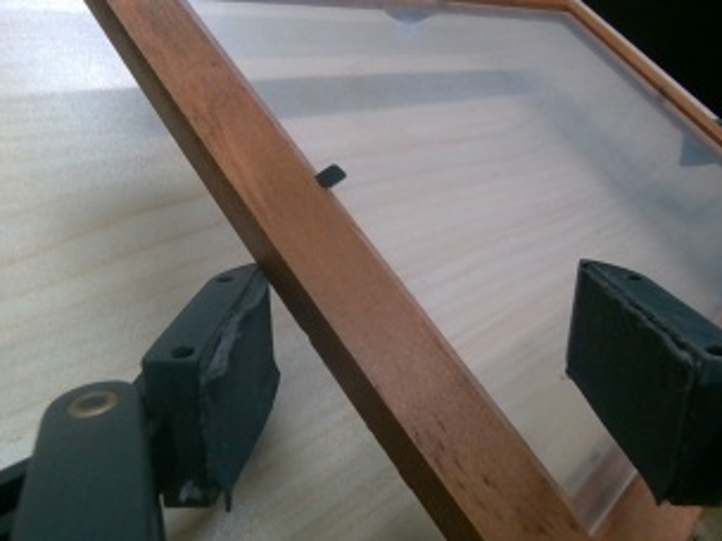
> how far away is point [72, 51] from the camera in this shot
0.170 metres.
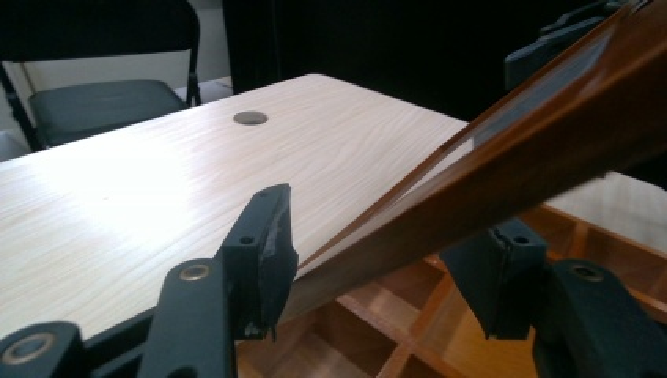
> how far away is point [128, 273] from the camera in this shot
0.259 metres.
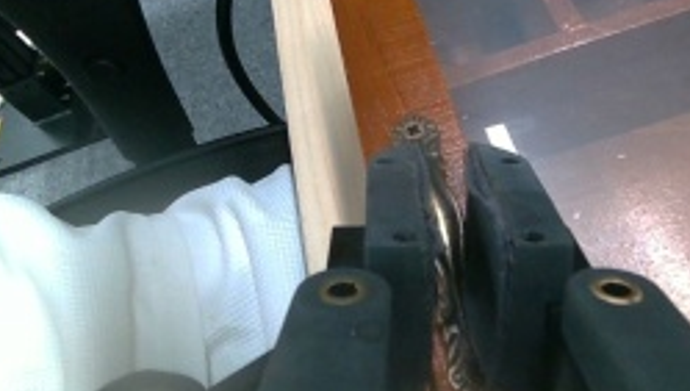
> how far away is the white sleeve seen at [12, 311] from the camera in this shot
0.258 metres.
